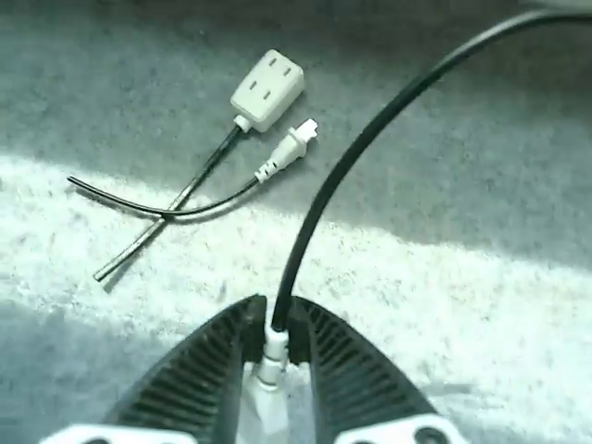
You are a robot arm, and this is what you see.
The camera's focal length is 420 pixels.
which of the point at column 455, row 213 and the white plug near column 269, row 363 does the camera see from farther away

the point at column 455, row 213

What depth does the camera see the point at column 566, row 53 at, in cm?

about 31.8 centimetres

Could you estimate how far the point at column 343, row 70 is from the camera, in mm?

about 304 millimetres

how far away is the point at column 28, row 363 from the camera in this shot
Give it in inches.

about 9.4 inches

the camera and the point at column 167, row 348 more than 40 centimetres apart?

no

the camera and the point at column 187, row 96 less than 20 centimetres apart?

no

